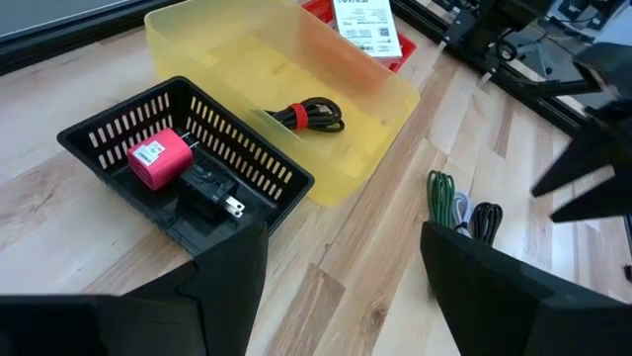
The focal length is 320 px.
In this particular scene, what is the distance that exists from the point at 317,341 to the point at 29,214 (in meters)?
0.237

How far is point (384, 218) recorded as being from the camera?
349mm

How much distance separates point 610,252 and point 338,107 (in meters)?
0.459

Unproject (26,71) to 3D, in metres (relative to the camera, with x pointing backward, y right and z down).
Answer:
(-0.290, -0.267, -0.100)

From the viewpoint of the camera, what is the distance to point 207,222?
275 mm

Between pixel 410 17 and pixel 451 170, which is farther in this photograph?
pixel 410 17

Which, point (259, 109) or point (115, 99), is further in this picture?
point (115, 99)

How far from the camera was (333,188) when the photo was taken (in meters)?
0.296

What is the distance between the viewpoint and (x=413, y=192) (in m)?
0.388

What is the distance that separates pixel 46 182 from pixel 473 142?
0.521m

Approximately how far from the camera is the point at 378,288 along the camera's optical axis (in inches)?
11.84

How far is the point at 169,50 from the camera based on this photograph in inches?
11.36

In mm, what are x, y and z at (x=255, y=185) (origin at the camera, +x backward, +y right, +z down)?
(-306, -60, 4)

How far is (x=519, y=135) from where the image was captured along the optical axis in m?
0.562

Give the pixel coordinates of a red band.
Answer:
[298, 116]

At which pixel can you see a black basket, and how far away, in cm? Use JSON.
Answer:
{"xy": [118, 129], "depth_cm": 25.1}

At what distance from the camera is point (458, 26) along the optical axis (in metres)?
0.656

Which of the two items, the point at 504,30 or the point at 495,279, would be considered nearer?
the point at 495,279

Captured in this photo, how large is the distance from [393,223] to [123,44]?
35.5 cm
